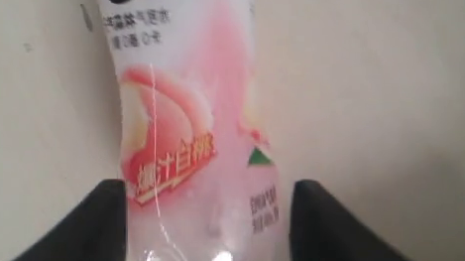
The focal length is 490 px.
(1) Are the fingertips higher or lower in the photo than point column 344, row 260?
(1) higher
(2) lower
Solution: 1
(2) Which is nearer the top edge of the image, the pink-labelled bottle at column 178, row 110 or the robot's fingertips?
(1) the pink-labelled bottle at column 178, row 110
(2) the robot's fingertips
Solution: 1
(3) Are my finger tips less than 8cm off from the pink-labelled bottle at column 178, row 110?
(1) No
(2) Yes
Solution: 2
